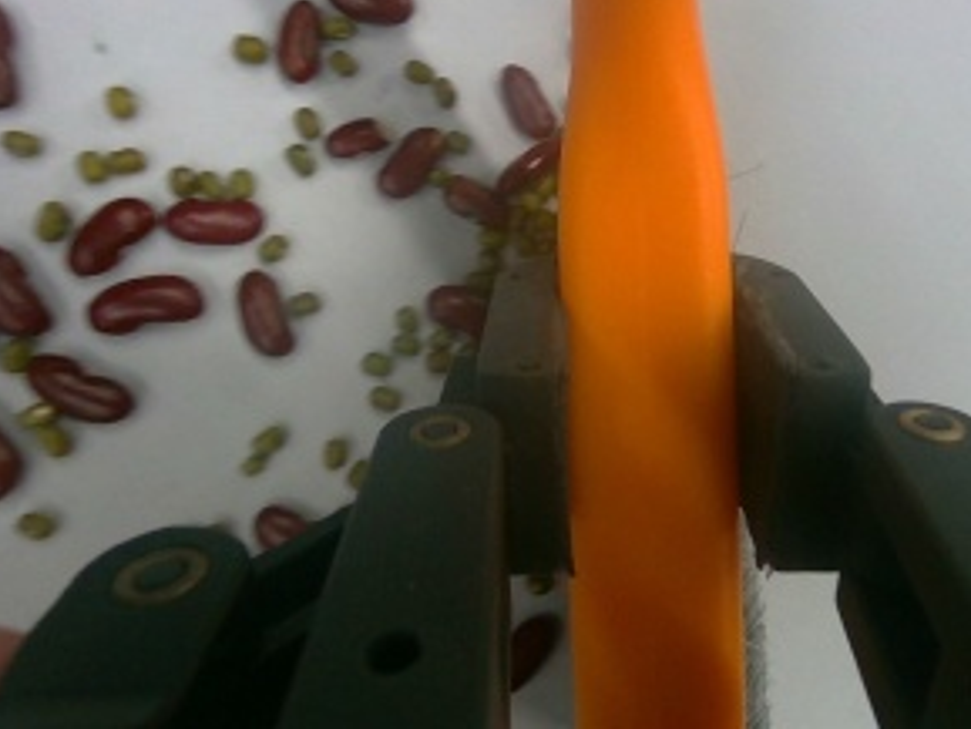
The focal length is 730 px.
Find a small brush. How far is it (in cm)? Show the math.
Location: (633, 125)
Endpoints: (570, 328), (731, 323)
Size in the image = √((731 − 570)² + (328 − 323)²) = 161 px
Real size ≈ 1.8 cm
Distance from the camera = focal length × real size ÷ size in the image = 730 × 1.8 ÷ 161 = 8.2 cm
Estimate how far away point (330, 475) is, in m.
0.130
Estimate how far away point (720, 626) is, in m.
0.084
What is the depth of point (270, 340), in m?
0.127
